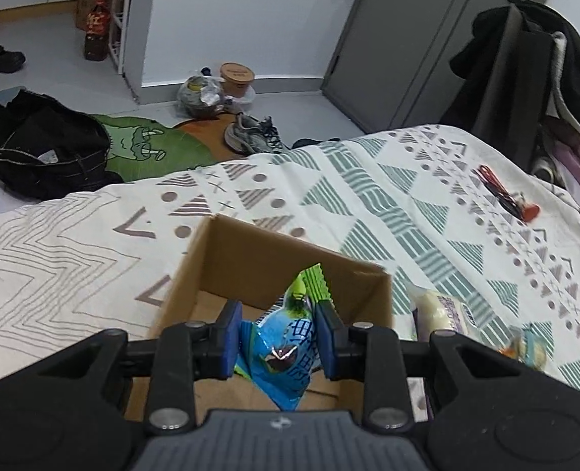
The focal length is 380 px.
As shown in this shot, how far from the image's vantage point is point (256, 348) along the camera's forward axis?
5.45 inches

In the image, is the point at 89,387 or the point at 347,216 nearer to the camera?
the point at 89,387

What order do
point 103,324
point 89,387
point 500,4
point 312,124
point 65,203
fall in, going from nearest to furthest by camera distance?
point 89,387, point 103,324, point 65,203, point 500,4, point 312,124

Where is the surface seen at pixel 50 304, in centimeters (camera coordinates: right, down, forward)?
(-21.0, 6.4, 27.9)

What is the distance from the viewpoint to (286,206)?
447 mm

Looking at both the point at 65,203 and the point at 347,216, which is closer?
the point at 65,203

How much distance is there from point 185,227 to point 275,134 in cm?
86.6

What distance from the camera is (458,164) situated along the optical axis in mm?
658

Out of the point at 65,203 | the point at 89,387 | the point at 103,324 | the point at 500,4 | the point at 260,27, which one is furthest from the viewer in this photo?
the point at 260,27

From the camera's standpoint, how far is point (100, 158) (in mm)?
882

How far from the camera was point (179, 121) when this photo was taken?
1249 millimetres

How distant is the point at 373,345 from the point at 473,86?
3.303 ft

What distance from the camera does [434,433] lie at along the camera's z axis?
0.055 meters

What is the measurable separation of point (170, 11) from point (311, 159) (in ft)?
3.109

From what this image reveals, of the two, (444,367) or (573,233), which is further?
(573,233)

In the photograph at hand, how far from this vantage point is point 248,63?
143.3 centimetres

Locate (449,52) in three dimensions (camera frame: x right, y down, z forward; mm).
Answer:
(606, -680, 1198)

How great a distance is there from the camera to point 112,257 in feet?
1.090

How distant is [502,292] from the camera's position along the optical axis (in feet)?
1.506

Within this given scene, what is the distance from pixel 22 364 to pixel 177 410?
26.8 cm

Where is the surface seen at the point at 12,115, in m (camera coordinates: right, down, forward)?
(-0.692, -0.293, 0.715)

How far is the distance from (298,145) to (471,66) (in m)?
0.664

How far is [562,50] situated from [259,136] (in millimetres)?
926
